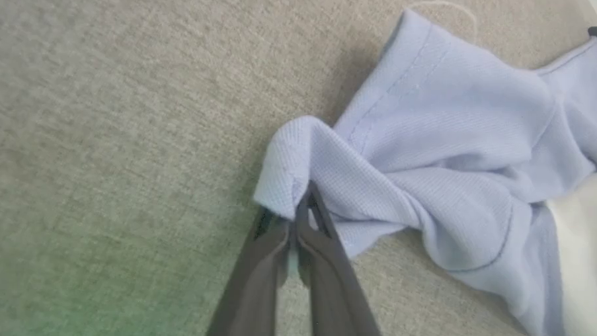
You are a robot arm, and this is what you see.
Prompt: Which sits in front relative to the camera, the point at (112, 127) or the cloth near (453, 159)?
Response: The point at (112, 127).

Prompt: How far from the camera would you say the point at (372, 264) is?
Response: 12.3 cm.

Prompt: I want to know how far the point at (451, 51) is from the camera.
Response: 10.8 cm.

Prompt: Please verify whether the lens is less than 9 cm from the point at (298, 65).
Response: No.

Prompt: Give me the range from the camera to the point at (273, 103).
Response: 10.8 cm.

